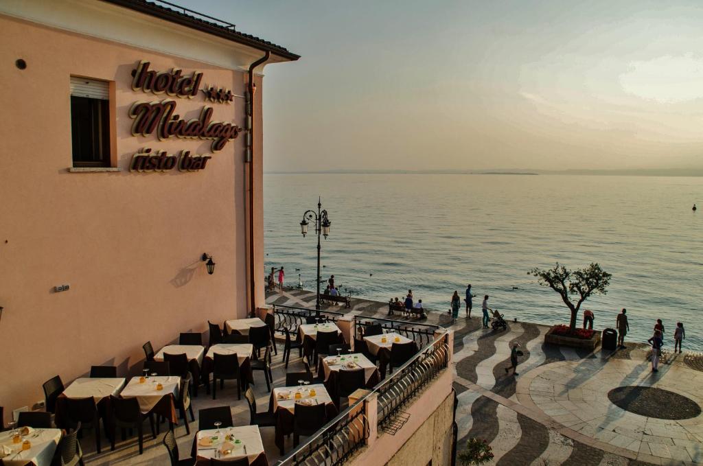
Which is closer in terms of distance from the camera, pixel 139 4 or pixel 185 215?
pixel 139 4

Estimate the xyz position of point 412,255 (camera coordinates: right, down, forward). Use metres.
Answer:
(8.57, 3.16, 71.12)

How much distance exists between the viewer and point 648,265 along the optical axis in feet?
224

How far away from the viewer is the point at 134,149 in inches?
451

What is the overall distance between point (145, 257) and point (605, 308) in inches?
1769

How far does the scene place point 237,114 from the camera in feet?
47.0

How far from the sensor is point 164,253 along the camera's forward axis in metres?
12.4

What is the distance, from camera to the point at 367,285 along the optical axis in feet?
176

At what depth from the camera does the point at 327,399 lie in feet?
31.7

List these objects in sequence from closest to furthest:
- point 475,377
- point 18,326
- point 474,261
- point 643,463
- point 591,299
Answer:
1. point 18,326
2. point 643,463
3. point 475,377
4. point 591,299
5. point 474,261

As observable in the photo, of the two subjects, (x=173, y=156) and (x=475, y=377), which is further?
(x=475, y=377)

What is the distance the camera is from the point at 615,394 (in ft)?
57.5

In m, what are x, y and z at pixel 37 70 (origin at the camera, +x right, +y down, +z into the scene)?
(-5.78, -2.99, 9.38)

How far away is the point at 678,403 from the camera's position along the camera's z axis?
1692cm

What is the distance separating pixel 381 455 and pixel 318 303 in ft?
41.6

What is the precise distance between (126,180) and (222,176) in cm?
316

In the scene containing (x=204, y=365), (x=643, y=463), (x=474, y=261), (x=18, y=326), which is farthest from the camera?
(x=474, y=261)

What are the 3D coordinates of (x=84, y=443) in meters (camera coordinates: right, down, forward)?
(-4.75, 3.76, 9.09)

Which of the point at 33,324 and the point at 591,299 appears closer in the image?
the point at 33,324

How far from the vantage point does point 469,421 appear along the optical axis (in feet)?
52.0

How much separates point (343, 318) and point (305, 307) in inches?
578

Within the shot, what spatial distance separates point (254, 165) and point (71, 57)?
19.0 ft

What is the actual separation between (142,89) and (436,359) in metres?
9.12
